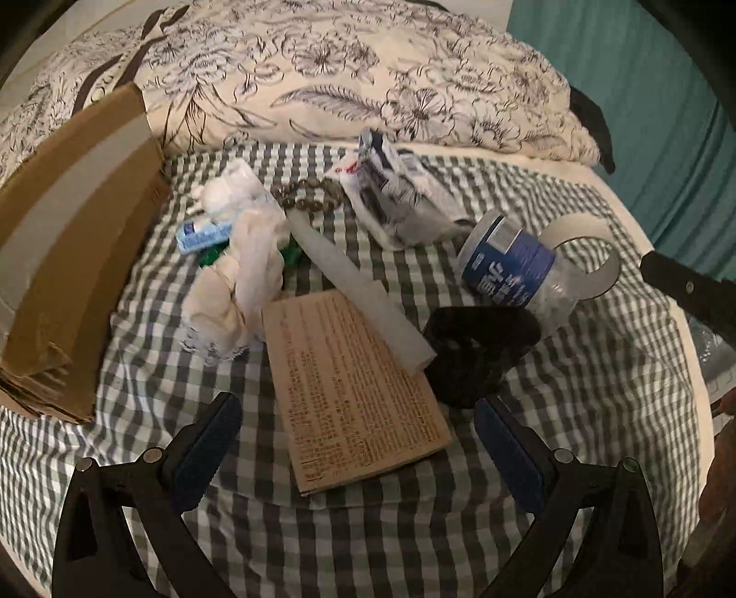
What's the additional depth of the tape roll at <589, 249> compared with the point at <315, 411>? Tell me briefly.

It's 11.8 cm farther away.

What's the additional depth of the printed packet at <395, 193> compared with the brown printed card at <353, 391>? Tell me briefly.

It's 5.7 cm farther away.

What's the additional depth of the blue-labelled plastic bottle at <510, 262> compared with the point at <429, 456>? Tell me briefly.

It's 2.9 cm farther away.

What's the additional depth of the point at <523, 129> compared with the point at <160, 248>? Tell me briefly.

It's 10.4 cm farther away.

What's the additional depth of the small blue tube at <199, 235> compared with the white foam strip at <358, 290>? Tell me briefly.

It's 2.7 cm farther away.

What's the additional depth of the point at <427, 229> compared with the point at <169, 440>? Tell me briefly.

It's 6.7 cm farther away.

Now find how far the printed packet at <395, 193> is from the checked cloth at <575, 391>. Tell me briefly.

That's roughly 19.1 cm.

